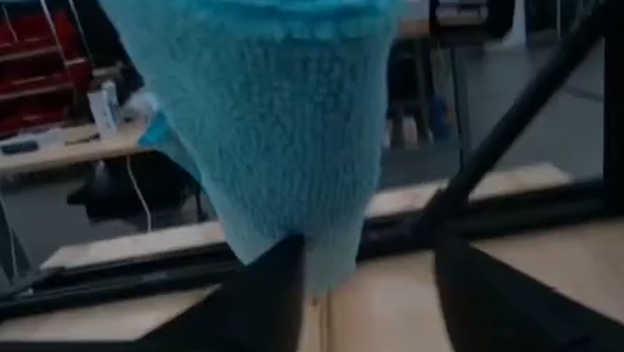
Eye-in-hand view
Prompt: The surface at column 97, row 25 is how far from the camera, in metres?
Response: 4.278 m

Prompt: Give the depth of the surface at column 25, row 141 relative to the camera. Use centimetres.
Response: 215.0 cm

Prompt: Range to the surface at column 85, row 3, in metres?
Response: 4.233 m

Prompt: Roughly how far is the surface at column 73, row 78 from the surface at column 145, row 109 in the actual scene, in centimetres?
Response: 262.9 cm

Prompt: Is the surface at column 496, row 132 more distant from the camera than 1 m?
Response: nope

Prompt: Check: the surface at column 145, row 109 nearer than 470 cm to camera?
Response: yep

